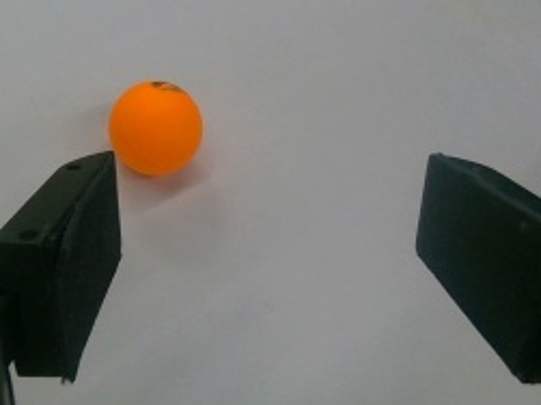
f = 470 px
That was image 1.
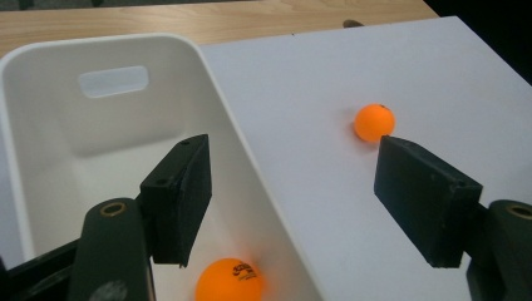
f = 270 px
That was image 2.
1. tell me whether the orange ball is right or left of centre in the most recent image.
Right
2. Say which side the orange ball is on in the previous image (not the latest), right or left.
Left
